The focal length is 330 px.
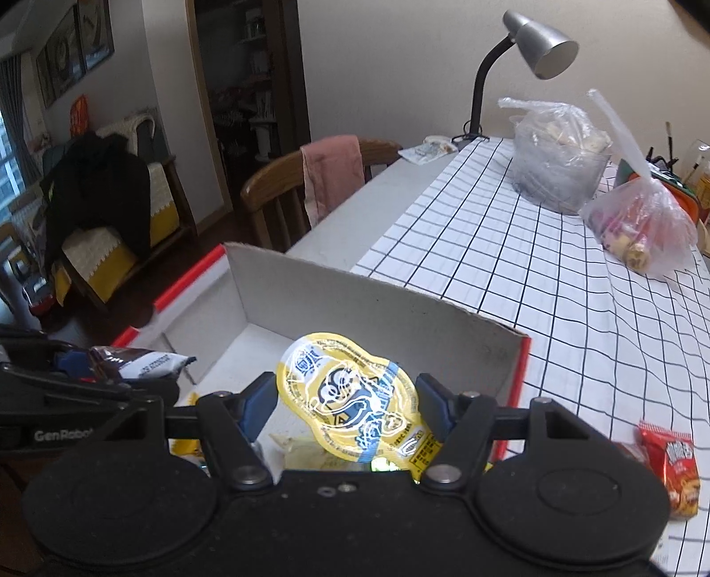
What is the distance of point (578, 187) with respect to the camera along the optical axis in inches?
18.96

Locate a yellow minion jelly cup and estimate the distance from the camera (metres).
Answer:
(351, 400), 0.137 metres

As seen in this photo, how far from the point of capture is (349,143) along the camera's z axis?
74.8cm

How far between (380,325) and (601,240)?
1.541 feet

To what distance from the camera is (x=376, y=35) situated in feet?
2.57

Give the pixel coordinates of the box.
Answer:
[355, 302]

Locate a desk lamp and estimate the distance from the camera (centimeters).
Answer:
(524, 49), 46.5 centimeters

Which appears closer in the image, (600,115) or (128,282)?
(600,115)

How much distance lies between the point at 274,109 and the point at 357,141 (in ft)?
7.65

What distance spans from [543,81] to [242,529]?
1.05 metres

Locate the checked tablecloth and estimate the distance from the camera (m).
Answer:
[533, 249], 0.449 m

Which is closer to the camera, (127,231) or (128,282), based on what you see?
(127,231)

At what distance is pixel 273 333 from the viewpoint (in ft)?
1.16

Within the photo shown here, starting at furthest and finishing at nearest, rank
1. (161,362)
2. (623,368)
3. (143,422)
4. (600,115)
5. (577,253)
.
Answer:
(600,115)
(577,253)
(623,368)
(161,362)
(143,422)

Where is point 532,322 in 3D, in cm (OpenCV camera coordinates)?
(21.6, 2.4, 34.6)

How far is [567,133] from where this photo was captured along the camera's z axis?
0.46 m

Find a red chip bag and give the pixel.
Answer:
(675, 466)

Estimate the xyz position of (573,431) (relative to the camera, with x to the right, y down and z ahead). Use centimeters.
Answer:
(5.9, 3.4, 6.7)

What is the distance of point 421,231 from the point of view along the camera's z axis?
0.49 m

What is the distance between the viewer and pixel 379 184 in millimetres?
619

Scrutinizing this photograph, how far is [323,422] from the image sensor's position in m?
0.13

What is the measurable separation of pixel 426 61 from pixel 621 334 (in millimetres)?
904
